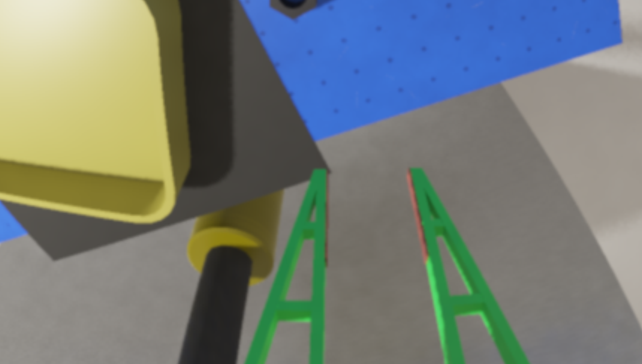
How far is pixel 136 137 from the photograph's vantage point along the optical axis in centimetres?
37.6

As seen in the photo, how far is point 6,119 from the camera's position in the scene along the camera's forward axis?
1.214 feet

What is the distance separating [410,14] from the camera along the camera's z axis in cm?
30.5

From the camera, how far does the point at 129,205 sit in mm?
381

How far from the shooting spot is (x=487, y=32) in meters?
0.309

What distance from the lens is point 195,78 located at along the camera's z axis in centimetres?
34.3

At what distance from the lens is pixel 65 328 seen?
901 mm

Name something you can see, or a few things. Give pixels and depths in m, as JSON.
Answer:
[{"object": "tray", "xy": [47, 84], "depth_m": 0.345}, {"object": "nut", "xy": [283, 2], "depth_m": 0.293}]
